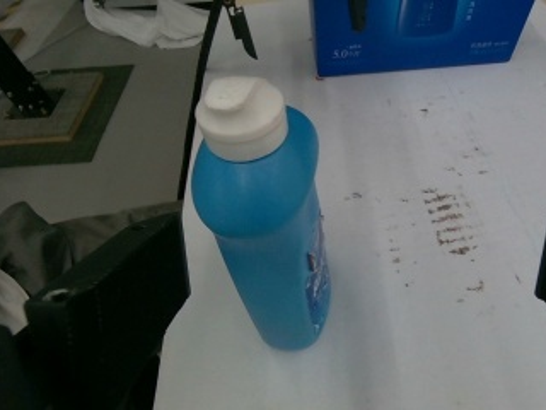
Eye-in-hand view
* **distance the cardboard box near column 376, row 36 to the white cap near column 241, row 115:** 35 centimetres.
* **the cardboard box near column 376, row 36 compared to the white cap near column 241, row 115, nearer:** The white cap.
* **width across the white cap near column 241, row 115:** 3 centimetres.
